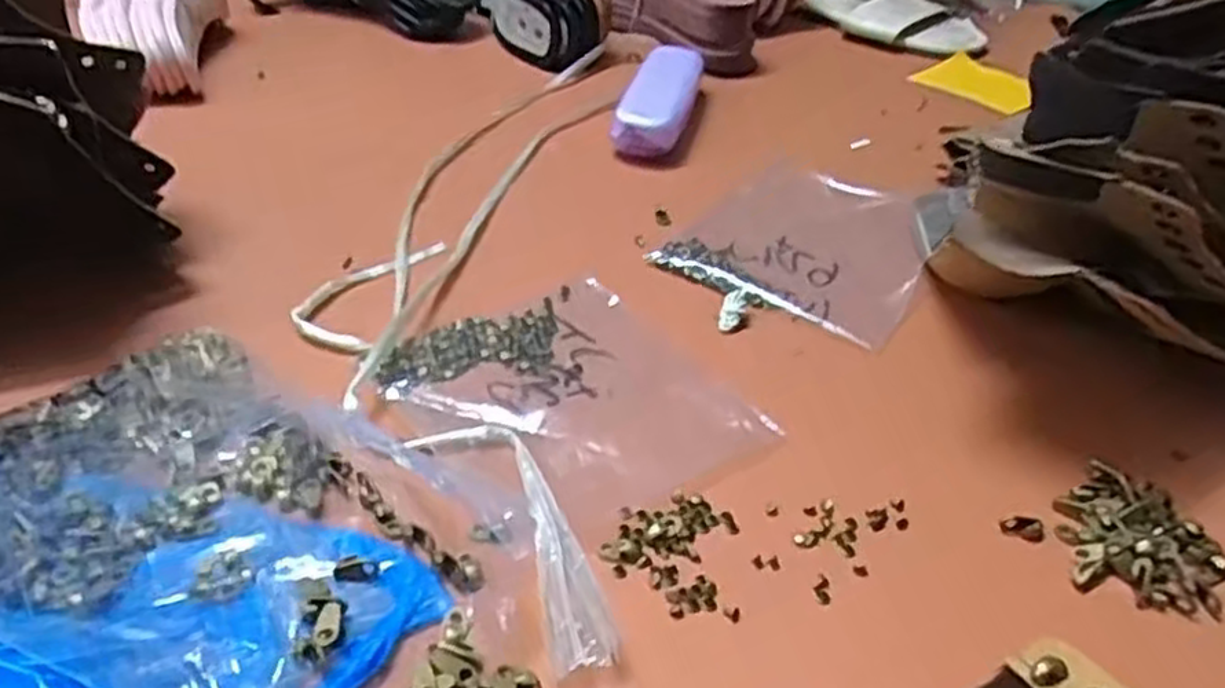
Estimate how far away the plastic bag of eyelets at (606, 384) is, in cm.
44.6
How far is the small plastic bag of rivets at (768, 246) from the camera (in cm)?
56.5
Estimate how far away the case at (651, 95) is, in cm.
68.2
